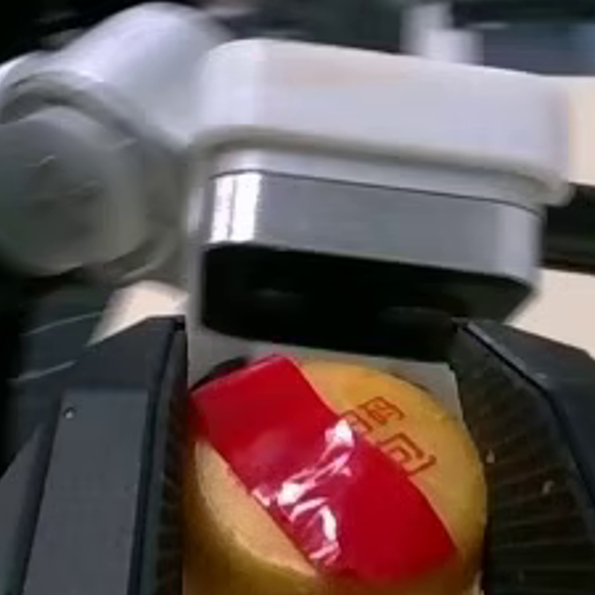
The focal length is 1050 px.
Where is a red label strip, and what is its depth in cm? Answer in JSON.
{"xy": [339, 495], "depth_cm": 8.7}
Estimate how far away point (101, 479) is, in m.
0.069
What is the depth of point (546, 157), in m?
0.114
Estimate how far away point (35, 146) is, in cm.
24.4
